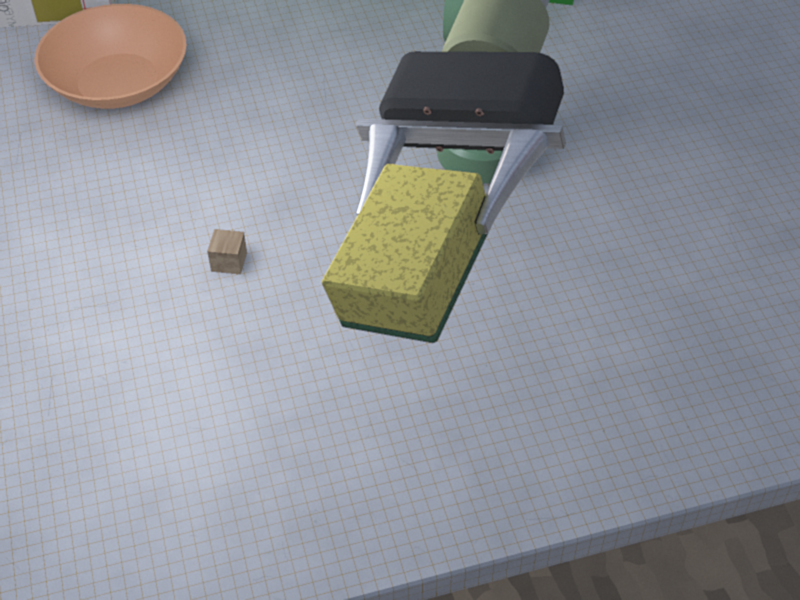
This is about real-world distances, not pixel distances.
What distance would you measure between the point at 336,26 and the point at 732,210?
1.411 feet

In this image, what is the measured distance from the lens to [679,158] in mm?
1100

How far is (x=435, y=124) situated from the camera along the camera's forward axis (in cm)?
76.2

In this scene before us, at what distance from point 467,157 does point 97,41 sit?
0.393m

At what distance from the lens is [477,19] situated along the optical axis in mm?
782

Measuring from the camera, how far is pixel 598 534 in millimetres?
862

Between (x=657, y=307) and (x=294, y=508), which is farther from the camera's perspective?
(x=657, y=307)

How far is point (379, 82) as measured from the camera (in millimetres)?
1169

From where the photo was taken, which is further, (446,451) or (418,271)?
(446,451)

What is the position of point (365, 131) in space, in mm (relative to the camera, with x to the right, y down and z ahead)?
(-22, -107, 784)

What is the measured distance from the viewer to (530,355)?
96.1 cm

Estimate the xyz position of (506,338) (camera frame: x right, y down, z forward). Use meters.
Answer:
(0.084, 0.030, 0.971)

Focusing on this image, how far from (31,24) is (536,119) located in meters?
0.681

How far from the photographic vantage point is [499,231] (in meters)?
1.045

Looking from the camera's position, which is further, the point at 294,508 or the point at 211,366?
the point at 211,366

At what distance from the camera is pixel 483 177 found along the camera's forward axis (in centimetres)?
107.0

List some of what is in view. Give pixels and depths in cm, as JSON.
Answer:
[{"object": "bowl", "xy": [111, 55], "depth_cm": 119.0}, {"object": "block", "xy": [227, 251], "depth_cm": 99.9}]

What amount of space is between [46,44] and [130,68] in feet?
0.259
